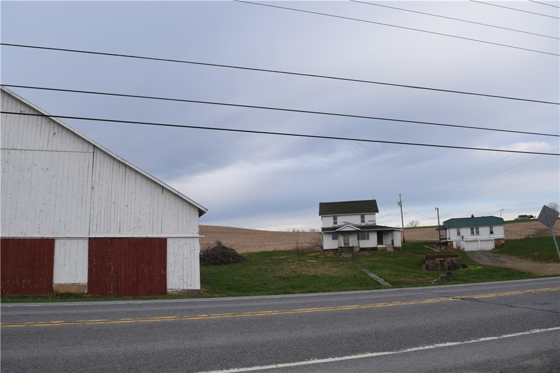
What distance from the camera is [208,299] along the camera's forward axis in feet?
46.5

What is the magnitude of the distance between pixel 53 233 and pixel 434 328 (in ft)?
58.2

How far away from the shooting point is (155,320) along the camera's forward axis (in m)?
9.51

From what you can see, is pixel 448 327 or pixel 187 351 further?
pixel 448 327

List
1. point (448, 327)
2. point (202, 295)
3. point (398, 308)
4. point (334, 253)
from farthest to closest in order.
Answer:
point (334, 253)
point (202, 295)
point (398, 308)
point (448, 327)

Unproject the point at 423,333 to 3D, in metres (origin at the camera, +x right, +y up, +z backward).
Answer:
(2.88, -2.95, -8.16)

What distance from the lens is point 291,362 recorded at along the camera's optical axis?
643 centimetres

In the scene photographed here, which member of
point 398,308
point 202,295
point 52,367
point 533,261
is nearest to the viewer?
point 52,367

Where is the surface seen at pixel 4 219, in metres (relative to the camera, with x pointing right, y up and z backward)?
(-12.99, -1.56, -19.19)

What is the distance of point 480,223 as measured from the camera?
208ft

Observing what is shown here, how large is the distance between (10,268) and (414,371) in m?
19.5

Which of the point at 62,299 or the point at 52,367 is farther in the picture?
the point at 62,299

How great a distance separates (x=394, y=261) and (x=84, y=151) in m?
31.6

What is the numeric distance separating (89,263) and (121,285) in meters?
1.85

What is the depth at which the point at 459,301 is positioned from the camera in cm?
1204

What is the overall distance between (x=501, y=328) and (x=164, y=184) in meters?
16.4

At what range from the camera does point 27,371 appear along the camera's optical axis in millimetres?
6051

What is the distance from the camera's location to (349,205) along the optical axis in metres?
61.2

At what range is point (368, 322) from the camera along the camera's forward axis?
911 cm

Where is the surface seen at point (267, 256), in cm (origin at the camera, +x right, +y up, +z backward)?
(-160, -869, -5078)

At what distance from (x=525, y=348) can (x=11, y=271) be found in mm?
20618

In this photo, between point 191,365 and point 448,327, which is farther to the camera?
point 448,327

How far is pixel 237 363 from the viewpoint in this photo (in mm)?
6344
